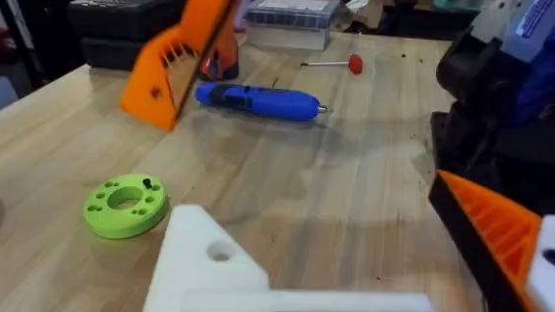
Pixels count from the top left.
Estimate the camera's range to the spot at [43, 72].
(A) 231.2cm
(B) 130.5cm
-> A
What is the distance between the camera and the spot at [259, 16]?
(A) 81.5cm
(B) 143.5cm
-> A
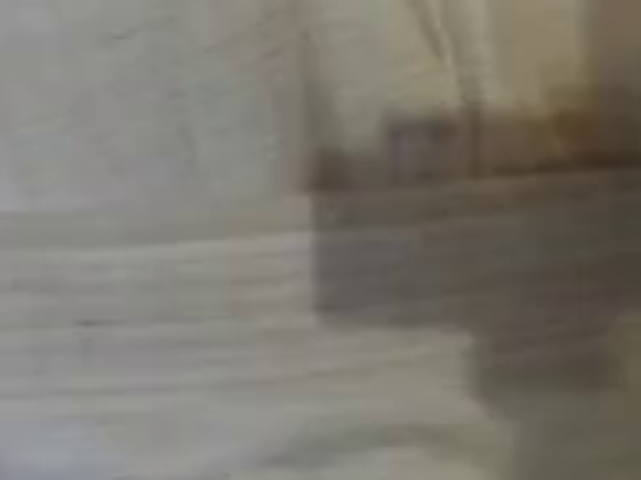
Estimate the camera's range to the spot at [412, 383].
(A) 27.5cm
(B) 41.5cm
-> A
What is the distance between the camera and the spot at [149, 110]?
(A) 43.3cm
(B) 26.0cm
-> B
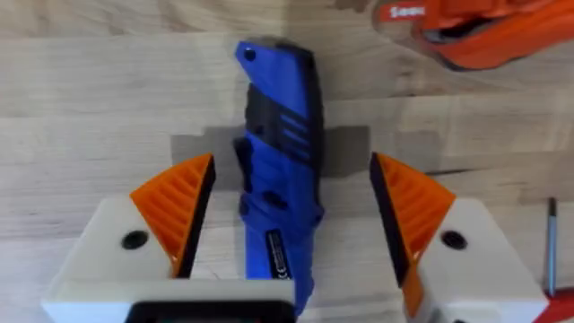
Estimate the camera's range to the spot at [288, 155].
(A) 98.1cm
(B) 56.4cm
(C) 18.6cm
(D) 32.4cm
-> C
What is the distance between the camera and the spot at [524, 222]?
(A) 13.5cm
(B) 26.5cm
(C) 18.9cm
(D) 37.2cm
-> B
